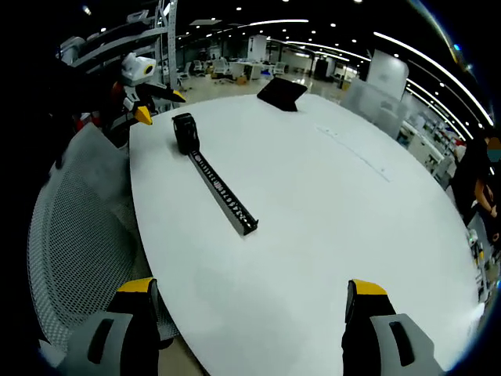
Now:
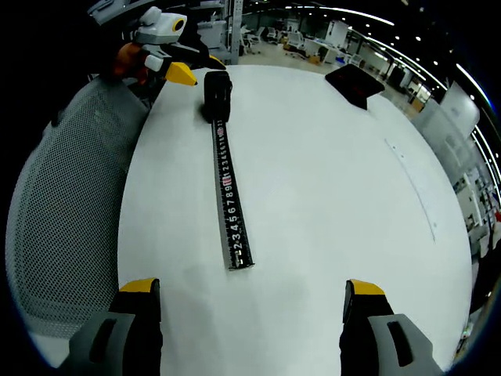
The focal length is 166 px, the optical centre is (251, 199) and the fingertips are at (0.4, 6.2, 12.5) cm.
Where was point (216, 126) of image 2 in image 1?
[193, 155]
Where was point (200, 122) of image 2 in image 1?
[178, 155]
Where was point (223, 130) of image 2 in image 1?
[199, 156]
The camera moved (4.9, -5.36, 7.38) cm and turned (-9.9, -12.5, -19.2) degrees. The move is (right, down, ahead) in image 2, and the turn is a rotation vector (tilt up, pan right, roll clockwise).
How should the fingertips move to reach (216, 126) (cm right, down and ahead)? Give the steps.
In image 1: (193, 155)
Lens distortion: small
With the camera's turn undone = (193, 155) rotated by (9.9, 12.5, 19.2) degrees = (251, 114)
Parallax in x = 251 − 216 = 35 px
Pixels from centre = 251 − 251 = 0 px
Depth = (focal length × move right − pixels from centre × move ahead) ÷ parallax = (166 × 4.9 − 0 × 7.38) ÷ 35 = (813.4 − 0) ÷ 35 = 813.4 ÷ 35 = 23.2 cm
Right of the camera ≈ -5.4 cm
Down from the camera ≈ -11.1 cm
From the fingertips = (right, down, depth) − fingertips = (-5.4, -11.1, 23.2) − (0.4, 6.2, 12.5) = (-5.8, -17.3, 10.7) cm
Would closing now pinch that exact spot? no
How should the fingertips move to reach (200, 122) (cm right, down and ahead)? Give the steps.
In image 1: (178, 155)
Lens distortion: large, but it mostly cancels out here
With the camera's turn undone = (178, 155) rotated by (9.9, 12.5, 19.2) degrees = (237, 110)
Parallax in x = 237 − 200 = 37 px
Pixels from centre = 237 − 251 = -14 px
Depth = (focal length × move right − pixels from centre × move ahead) ÷ parallax = (166 × 4.9 − (-14) × 7.38) ÷ 37 = (813.4 − (-103.32)) ÷ 37 = 916.72 ÷ 37 = 24.8 cm
Right of the camera ≈ -8.7 cm
Down from the camera ≈ -12.9 cm
From the fingertips = (right, down, depth) − fingertips = (-8.7, -12.9, 24.8) − (0.4, 6.2, 12.5) = (-9.1, -19.1, 12.3) cm
Would closing now pinch that exact spot? no
